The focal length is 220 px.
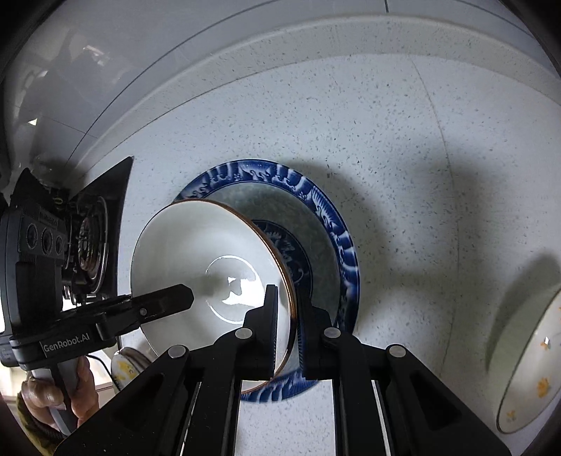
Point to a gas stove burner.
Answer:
(91, 245)

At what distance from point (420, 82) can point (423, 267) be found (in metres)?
0.18

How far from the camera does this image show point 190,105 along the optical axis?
0.859 feet

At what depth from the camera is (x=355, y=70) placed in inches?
6.71

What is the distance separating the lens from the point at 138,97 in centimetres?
25.1

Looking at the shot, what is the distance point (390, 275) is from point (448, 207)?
7.4 centimetres

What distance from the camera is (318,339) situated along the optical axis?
77 mm

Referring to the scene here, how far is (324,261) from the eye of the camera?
15.7 centimetres

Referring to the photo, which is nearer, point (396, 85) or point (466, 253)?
point (466, 253)

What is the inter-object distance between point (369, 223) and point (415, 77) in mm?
172

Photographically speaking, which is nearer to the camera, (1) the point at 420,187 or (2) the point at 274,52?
(1) the point at 420,187

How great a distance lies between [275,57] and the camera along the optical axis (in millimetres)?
194

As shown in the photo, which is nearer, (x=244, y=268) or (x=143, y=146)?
(x=244, y=268)

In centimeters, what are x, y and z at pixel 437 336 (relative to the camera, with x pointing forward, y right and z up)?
(12.5, 12.5, -8.0)

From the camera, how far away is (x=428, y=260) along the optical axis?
5.32 inches

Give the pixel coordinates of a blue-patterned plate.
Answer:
(336, 224)

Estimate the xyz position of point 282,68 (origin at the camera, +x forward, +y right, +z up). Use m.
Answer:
(0.205, 0.001, 0.205)

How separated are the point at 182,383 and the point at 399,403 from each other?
2.65 inches

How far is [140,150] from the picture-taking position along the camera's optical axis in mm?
306
